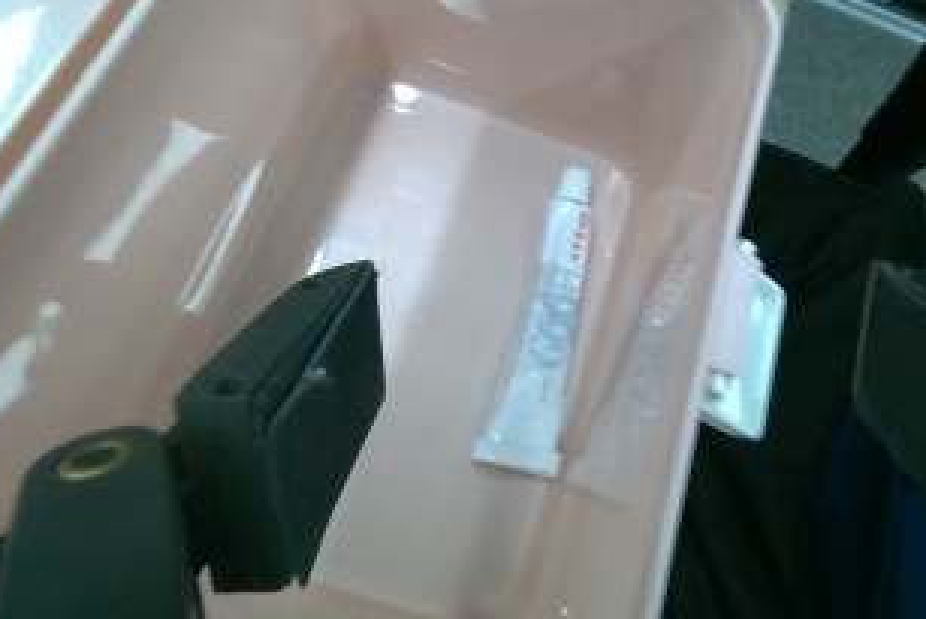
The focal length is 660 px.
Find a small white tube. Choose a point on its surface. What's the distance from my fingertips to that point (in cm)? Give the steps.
Where the fingertips would meet: pixel (611, 300), depth ≈ 11.4 cm
Small white tube: pixel (550, 330), depth ≈ 26.4 cm
Forward = object depth − fingertip depth = 26.4 − 11.4 = 15.0 cm
Right of the fingertips ≈ -1.2 cm
Down from the fingertips ≈ 2.2 cm
Total distance = √(forward² + right² + down²) = √(15.0² + (-1.2)² + 2.2²) = 15.2 cm
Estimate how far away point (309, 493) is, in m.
0.072
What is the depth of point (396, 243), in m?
0.279
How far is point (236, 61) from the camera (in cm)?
21.0
